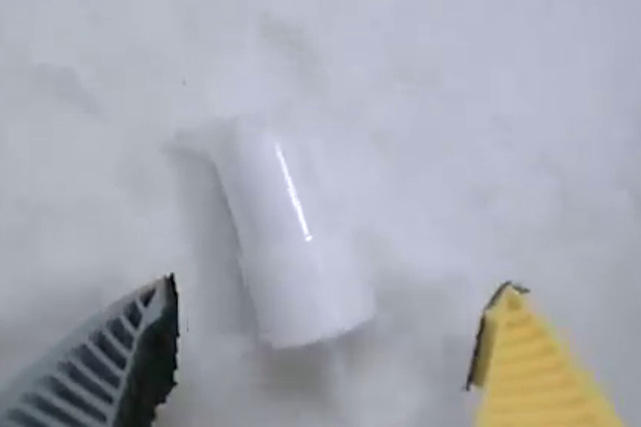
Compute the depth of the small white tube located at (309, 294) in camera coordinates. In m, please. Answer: 0.143 meters
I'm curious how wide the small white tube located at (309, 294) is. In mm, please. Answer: 20 millimeters
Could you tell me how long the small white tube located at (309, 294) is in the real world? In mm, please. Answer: 46 millimeters
